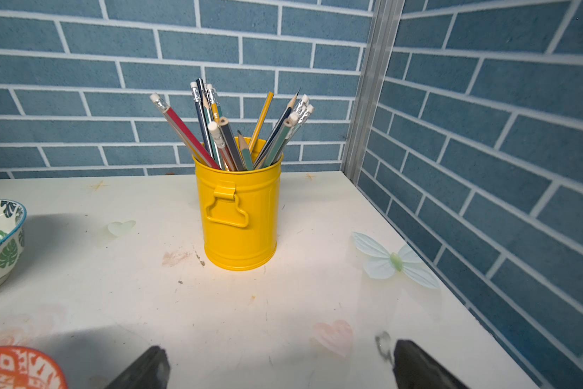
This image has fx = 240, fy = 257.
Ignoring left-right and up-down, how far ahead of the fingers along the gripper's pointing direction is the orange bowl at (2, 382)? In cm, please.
1.8cm along the approach axis.
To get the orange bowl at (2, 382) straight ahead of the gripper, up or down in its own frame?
Move the gripper down.
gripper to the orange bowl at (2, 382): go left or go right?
It's left for the orange bowl at (2, 382).
